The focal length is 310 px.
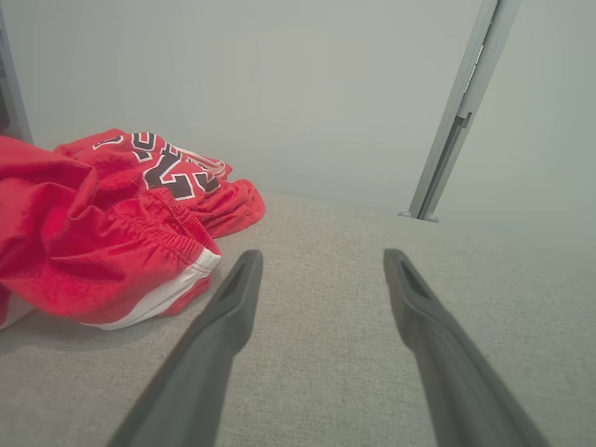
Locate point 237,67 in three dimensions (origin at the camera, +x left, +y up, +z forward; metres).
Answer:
(0.125, 0.321, 0.634)

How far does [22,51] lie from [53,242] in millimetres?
738

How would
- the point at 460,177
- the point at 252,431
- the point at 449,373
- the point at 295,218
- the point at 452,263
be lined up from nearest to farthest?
the point at 449,373 → the point at 252,431 → the point at 452,263 → the point at 295,218 → the point at 460,177

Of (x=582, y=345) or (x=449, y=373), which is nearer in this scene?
(x=449, y=373)

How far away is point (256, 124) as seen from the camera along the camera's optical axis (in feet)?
2.266

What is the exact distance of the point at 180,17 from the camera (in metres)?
0.596

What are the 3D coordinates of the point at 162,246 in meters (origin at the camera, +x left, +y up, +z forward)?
(0.091, -0.015, 0.215)

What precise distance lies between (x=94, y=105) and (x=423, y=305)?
842mm

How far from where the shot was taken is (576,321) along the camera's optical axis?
28.5cm

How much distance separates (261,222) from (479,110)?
1.863ft

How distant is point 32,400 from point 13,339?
0.174ft

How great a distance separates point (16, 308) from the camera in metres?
0.219

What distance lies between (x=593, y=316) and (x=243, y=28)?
0.708 meters

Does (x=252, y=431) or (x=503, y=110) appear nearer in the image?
(x=252, y=431)

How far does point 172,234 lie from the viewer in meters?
0.227

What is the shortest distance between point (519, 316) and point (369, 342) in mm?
164

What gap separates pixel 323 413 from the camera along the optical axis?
19.0 cm

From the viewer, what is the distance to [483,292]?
30.5 centimetres

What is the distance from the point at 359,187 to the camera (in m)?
0.746

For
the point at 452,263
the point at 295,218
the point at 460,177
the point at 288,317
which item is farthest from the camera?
the point at 460,177

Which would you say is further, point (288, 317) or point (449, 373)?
point (288, 317)

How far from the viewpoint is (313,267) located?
306mm

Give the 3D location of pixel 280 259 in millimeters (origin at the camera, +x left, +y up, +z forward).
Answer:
(17, -35, 311)
